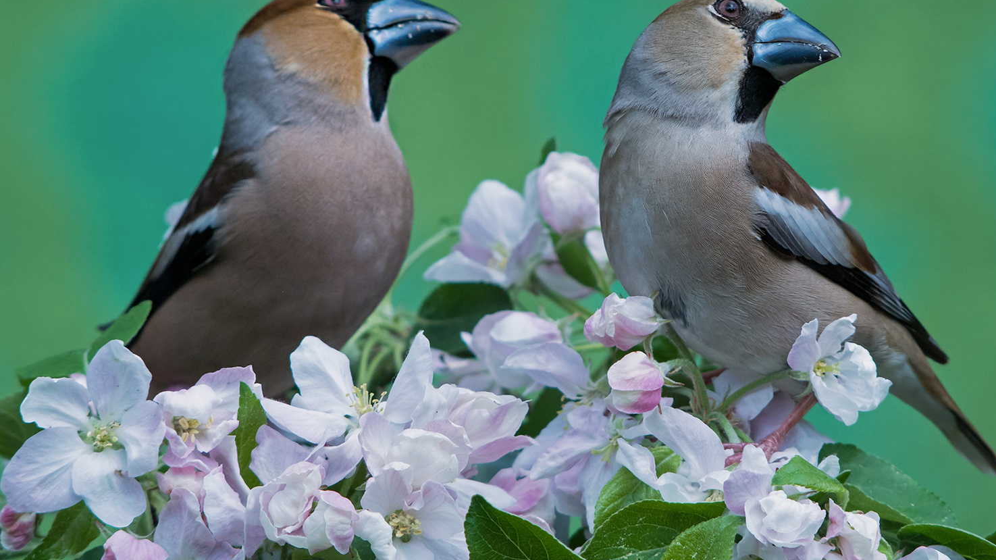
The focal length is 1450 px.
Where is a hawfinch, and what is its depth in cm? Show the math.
Location: (747, 205)
Endpoints: (641, 35), (994, 472)
Size in pixels = √((994 - 641)² + (472 - 35)²) = 562 px
True size ≈ 13.5 cm
Distance = focal length × true size / size in pixels = 1450 × 13.5 / 562 = 34.8 cm
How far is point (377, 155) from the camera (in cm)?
40.4
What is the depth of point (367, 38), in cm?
41.2
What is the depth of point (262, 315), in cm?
38.8
